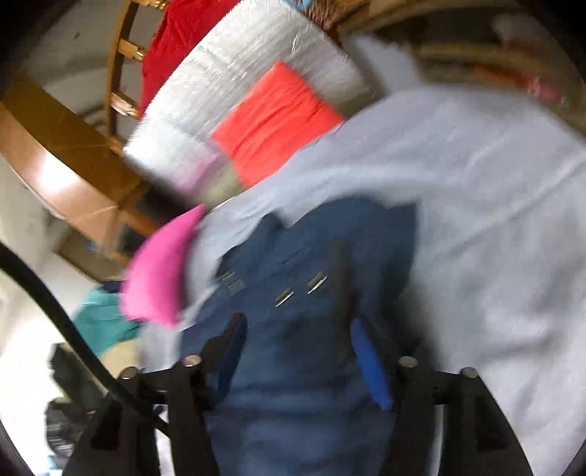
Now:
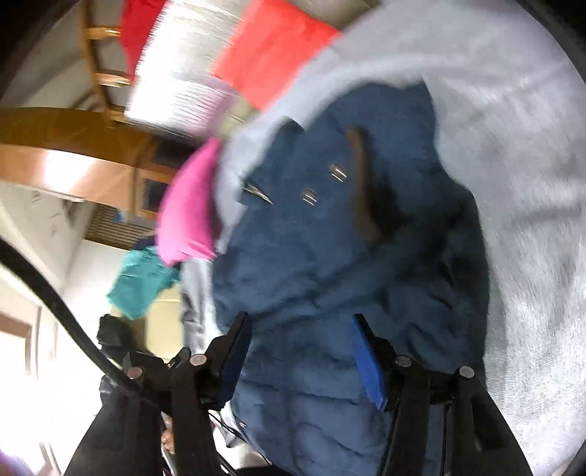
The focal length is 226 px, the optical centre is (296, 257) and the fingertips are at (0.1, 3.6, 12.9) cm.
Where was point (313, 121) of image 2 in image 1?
[298, 221]
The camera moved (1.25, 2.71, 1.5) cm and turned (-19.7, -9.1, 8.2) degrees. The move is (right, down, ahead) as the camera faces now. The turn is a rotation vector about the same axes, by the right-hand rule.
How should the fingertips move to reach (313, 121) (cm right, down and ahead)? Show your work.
Match in image 1: (298, 221)
Lens distortion: too large to triangulate
Estimated depth ≈ 26.6 cm
Right of the camera ≈ 2.3 cm
Down from the camera ≈ -18.5 cm
Offset = (right, down, depth) - fingertips = (2.3, -18.5, 26.6) - (0.1, 3.6, 12.9) = (2.2, -22.1, 13.7) cm
Between the fingers? no
